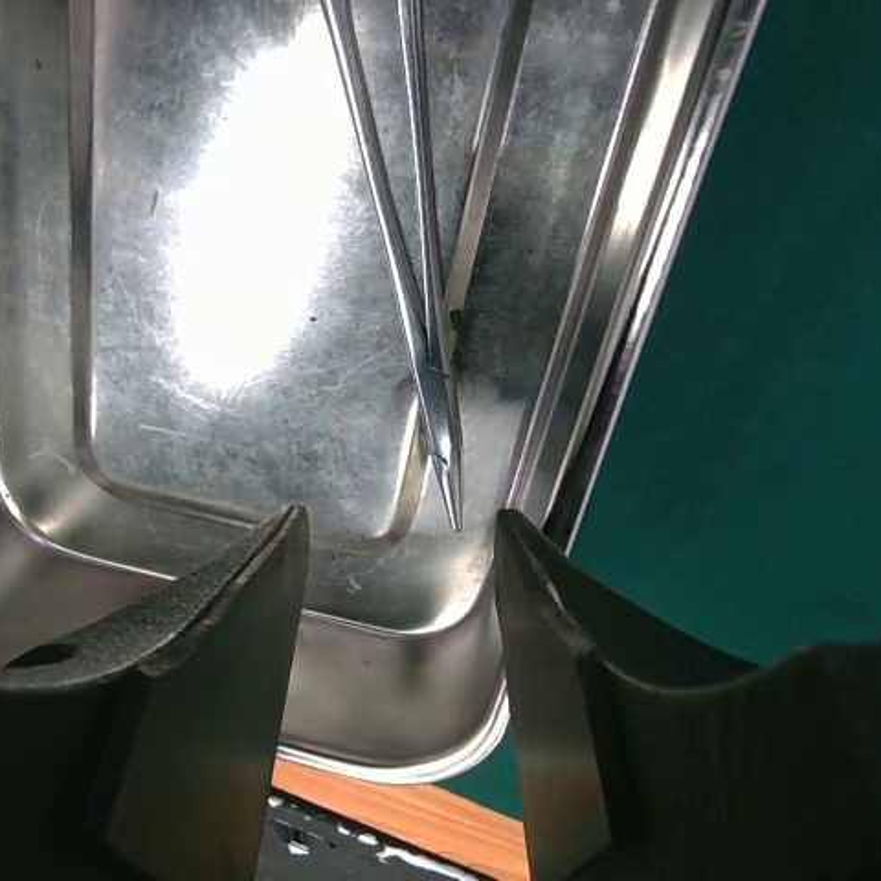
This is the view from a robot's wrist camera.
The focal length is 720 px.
To bring the tool in line with the green cloth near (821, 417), nudge it right.
From the viewpoint of this photo, the green cloth is 17.0 centimetres away.
